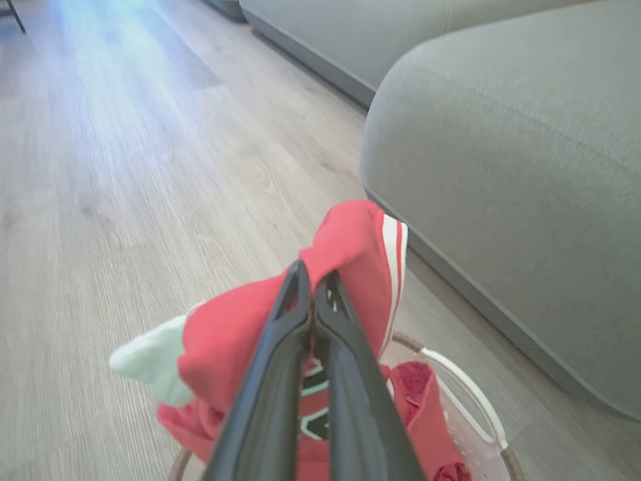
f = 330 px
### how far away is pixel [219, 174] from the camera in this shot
around 80.5 cm

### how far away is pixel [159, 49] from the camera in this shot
around 133.9 cm

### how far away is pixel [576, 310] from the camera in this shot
around 35.1 cm

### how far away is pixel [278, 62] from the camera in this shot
around 125.2 cm

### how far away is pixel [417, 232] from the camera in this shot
around 51.9 cm

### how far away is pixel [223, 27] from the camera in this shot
around 150.9 cm

